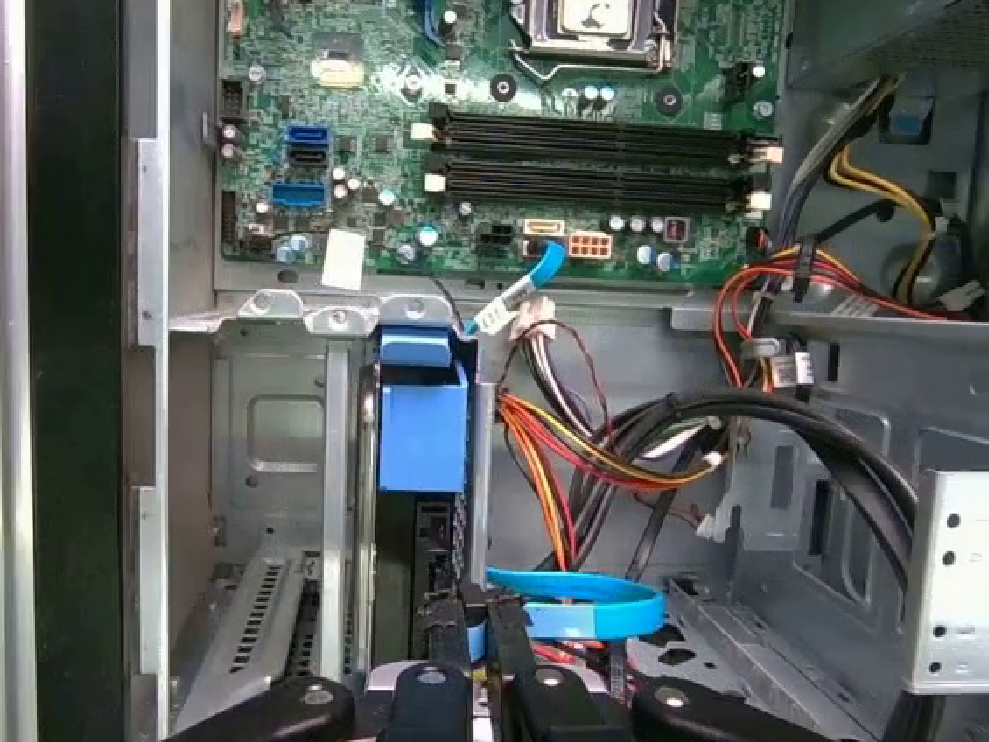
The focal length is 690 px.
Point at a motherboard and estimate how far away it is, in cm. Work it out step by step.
Location: (461, 100)
Endpoints: (218, 93), (775, 111)
Apparent size = √((775 − 218)² + (111 − 93)²) = 557 px
Real size ≈ 24.4 cm
Distance from the camera = focal length × real size / apparent size = 690 × 24.4 / 557 = 30.2 cm
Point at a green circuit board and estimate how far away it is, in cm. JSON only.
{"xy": [352, 13], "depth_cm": 29.3}
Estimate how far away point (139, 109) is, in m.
0.15
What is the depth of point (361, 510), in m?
0.18
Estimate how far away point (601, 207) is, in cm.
30.6
